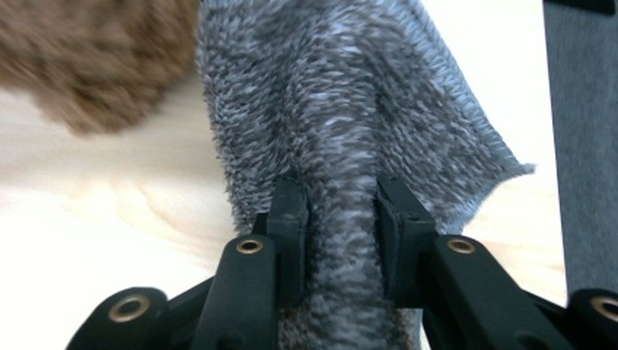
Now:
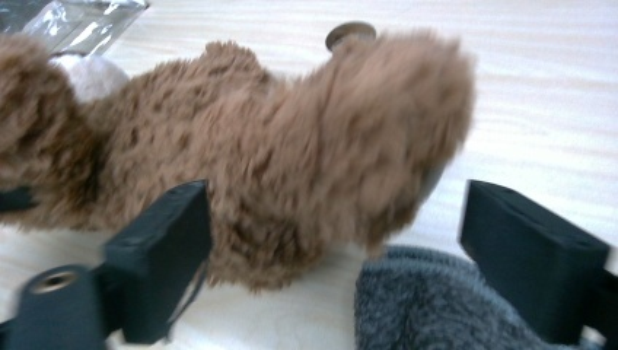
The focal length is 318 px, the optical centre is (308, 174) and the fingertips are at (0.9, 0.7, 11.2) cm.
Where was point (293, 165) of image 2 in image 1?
out of view
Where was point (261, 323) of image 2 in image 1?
[93, 180]
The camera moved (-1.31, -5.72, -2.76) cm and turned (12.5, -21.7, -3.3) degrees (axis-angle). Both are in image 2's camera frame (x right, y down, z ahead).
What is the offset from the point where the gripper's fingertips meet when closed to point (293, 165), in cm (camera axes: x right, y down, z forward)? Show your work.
Match in image 1: out of view, so can't triangulate
Depth by eye ≈ 12.5 cm
Right of the camera = (x - centre x) · depth / focal length = (293 - 308) · 12.5 / 318 = -0.6 cm
Down from the camera = (y - centre y) · depth / focal length = (165 - 174) · 12.5 / 318 = -0.4 cm
Offset = (right, down, depth) - fingertips = (-0.6, -0.4, 12.5) - (0.9, 0.7, 11.2) = (-1.5, -1.1, 1.3) cm
Between the fingers? no
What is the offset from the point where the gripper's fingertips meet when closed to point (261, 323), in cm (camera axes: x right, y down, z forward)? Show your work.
Match in image 1: (93, 180)
Lens distortion: small
Corrected for the turn = (93, 180) rotated by (-12.5, 21.7, 3.3) degrees = (234, 237)
Shift in y = 237 - 323 = -86 px
Pixels from centre = 237 - 174 = 63 px
Depth = (focal length · move down - pixels from centre · move ahead) / shift = (318 · (-5.72) - 63 · (-2.76)) / (-86) = (-1818.96 - (-173.88)) / (-86) = -1645.08 / (-86) = 19.1 cm
Right of the camera = (x - centre x) · depth / focal length = (261 - 308) · 19.1 / 318 = -2.8 cm
Down from the camera = (y - centre y) · depth / focal length = (323 - 174) · 19.1 / 318 = 8.9 cm
Offset = (right, down, depth) - fingertips = (-2.8, 8.9, 19.1) - (0.9, 0.7, 11.2) = (-3.7, 8.2, 7.9) cm
Between the fingers? no
